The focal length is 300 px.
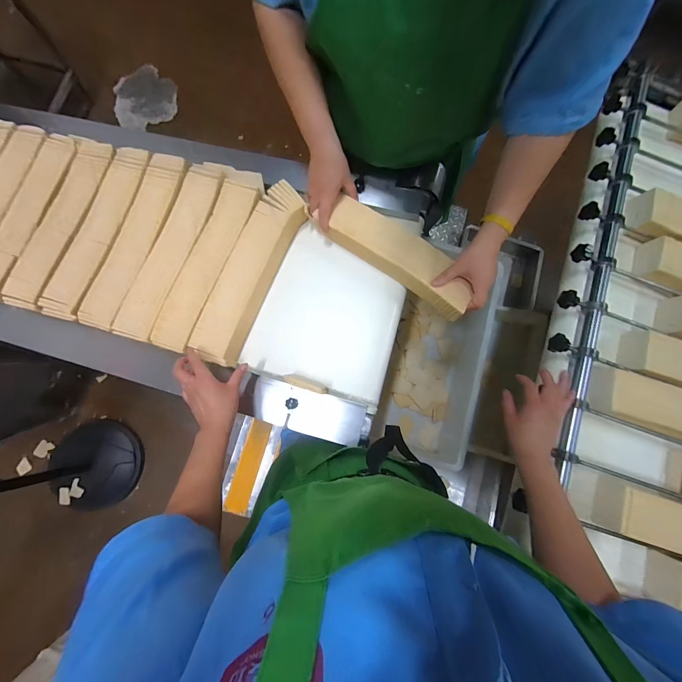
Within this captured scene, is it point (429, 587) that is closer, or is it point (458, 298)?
point (429, 587)

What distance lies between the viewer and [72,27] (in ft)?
4.807

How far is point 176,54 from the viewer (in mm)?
1629

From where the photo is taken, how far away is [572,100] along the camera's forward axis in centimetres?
41.6

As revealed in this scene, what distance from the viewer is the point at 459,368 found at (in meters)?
0.976

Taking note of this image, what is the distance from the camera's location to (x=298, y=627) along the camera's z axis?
179 mm

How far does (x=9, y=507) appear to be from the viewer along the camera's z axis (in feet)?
4.675

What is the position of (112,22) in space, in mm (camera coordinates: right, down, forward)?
(-1154, -1608, 1507)

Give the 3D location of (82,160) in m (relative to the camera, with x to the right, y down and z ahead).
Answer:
(-0.562, -0.391, 0.648)

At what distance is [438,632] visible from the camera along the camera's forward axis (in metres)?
0.181

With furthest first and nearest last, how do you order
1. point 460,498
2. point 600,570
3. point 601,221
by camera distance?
point 460,498 → point 601,221 → point 600,570

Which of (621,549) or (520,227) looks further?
(520,227)

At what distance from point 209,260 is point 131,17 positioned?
6.333 ft

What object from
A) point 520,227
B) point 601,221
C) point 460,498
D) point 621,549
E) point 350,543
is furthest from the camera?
point 520,227

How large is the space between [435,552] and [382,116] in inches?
22.71

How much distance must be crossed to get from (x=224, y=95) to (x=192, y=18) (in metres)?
0.318

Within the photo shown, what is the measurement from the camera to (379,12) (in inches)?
14.82

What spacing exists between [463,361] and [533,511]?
585mm

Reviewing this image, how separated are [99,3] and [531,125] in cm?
219.5

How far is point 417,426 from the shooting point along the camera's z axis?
3.234 ft

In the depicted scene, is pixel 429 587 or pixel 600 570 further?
pixel 600 570

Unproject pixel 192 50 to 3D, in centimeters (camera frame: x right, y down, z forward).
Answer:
(-80.3, -157.0, 161.1)

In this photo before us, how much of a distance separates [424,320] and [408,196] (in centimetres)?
46.9
